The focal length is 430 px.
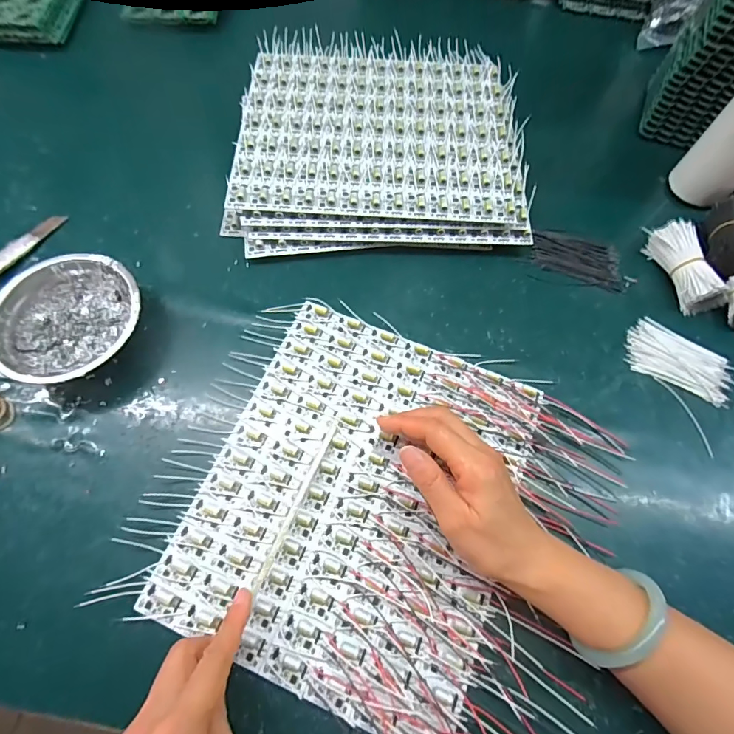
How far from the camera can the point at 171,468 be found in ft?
1.18

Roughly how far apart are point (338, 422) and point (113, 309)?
0.24 meters

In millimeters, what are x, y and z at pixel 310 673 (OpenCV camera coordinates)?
(-40, 219, 305)

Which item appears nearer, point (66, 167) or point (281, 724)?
point (281, 724)

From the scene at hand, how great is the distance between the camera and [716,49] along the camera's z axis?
1.387ft

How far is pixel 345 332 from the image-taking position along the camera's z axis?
413 millimetres

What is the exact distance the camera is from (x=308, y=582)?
0.33 metres

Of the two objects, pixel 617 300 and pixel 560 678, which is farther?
pixel 617 300

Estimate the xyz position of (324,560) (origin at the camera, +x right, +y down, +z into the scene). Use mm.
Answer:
(-33, 152, 335)

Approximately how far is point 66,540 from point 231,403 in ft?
0.54

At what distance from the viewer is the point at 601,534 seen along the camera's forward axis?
0.35 meters

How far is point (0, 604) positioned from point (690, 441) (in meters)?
0.58

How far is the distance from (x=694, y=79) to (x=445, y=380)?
42.3 centimetres

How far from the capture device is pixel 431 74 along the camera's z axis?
0.50 m

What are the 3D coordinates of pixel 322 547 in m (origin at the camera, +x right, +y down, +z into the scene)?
(-0.035, 0.143, 0.339)

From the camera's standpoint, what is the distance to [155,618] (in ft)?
1.04

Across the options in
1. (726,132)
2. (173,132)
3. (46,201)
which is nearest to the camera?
(726,132)

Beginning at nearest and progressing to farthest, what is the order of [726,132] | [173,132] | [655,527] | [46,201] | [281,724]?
[281,724]
[655,527]
[726,132]
[46,201]
[173,132]

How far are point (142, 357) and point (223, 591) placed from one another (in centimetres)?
22.1

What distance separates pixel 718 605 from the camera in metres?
0.33

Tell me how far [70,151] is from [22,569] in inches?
17.85

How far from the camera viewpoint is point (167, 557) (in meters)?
0.33

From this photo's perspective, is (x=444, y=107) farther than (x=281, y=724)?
Yes
